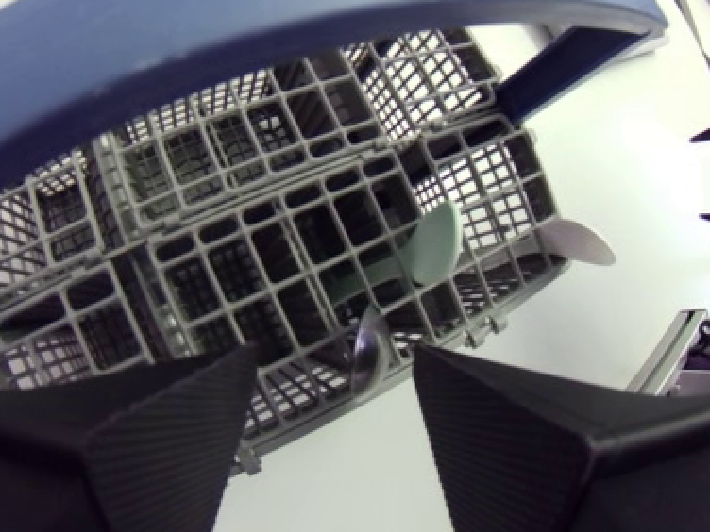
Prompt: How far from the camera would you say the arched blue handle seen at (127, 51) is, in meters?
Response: 0.027 meters.

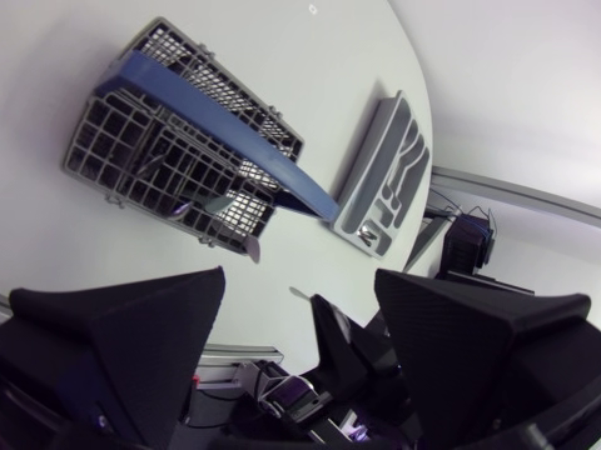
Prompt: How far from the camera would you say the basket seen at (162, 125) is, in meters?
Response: 0.205 meters.

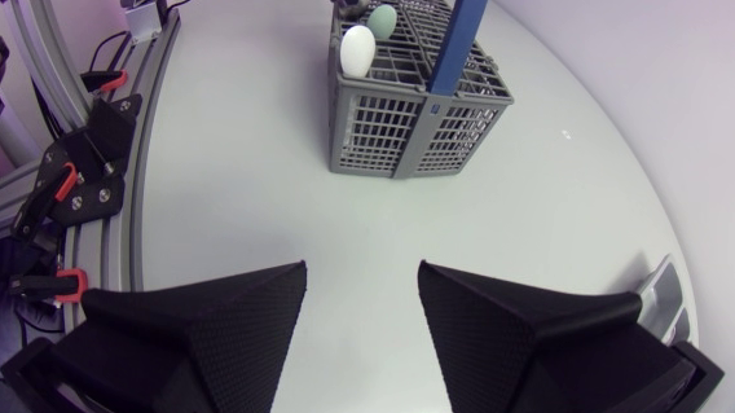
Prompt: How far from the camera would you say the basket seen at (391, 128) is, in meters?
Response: 0.247 meters.

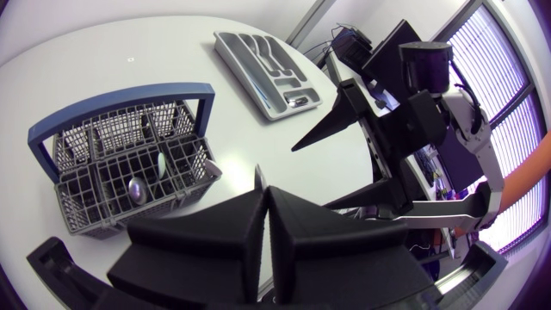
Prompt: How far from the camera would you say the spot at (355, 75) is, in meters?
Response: 1.254 meters.

